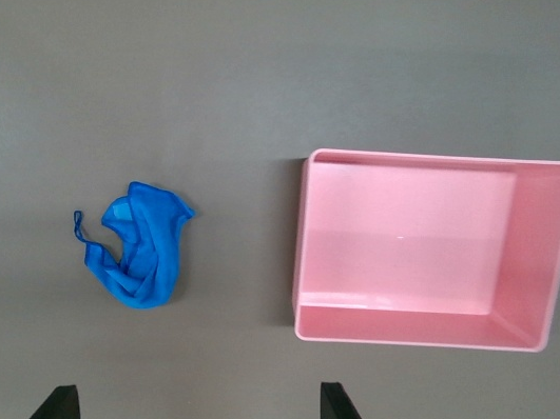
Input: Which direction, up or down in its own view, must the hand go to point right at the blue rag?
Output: Up
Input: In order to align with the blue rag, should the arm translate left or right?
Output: Left
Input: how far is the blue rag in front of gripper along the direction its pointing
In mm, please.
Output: 415 millimeters
